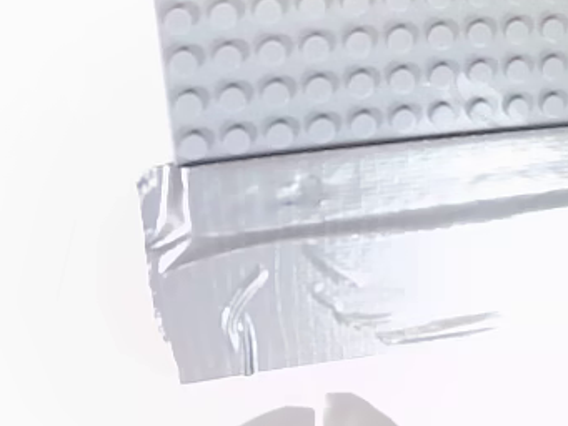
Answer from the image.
(1) For this image, determine the depth of the spot at x=343, y=30. Answer in centimeters.
Solution: 16.9
(2) What's the camera depth reading for the spot at x=323, y=65 (centimeters)?
Solution: 17.1
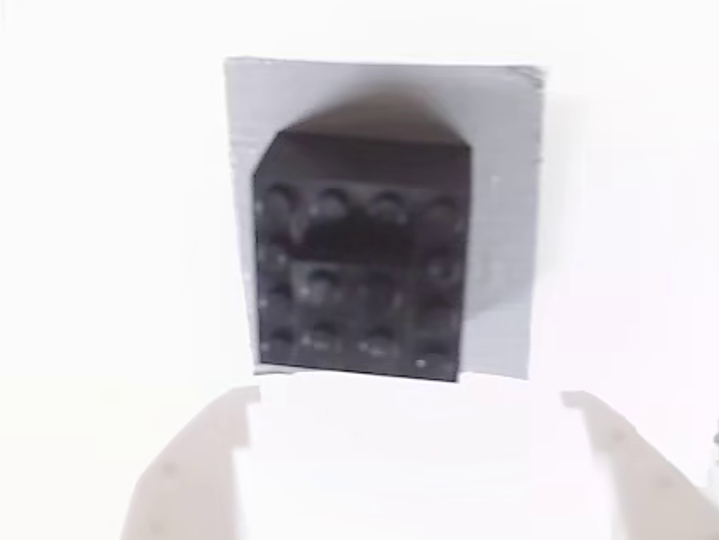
(3) For this image, determine the depth of the spot at x=192, y=191. Answer in centimeters.
Solution: 16.2
(4) What's the camera depth reading for the spot at x=638, y=252 (centimeters)?
Solution: 15.4
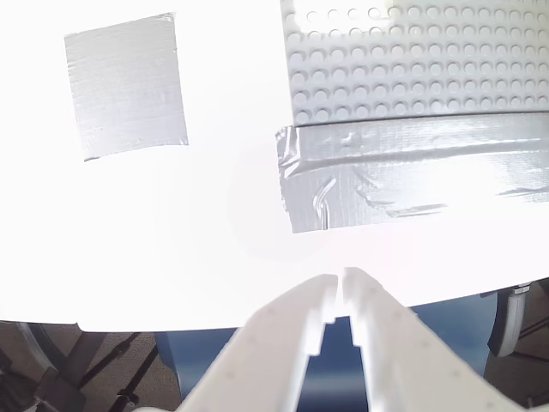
(5) For this image, determine the depth of the spot at x=224, y=95. Answer in centimeters.
Solution: 18.7
(6) What's the camera depth reading for the spot at x=30, y=196 (centimeters)?
Solution: 20.0
